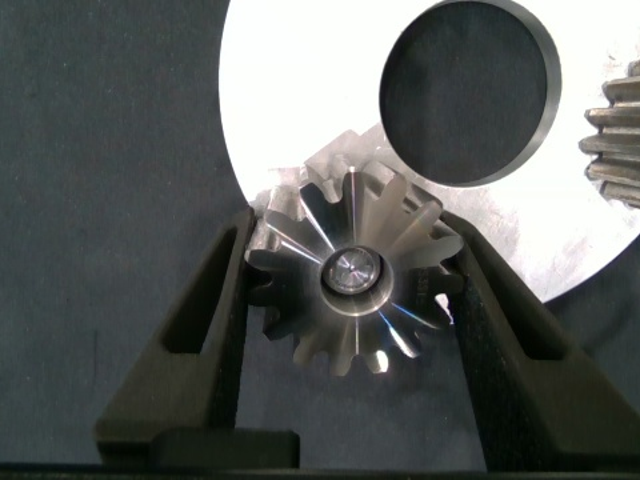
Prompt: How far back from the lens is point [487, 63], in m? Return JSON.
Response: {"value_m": 0.125}

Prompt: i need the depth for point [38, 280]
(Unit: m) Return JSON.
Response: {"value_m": 0.137}

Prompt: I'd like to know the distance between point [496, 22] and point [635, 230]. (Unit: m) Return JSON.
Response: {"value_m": 0.077}

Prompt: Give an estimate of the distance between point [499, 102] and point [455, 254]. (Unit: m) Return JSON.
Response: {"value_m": 0.054}

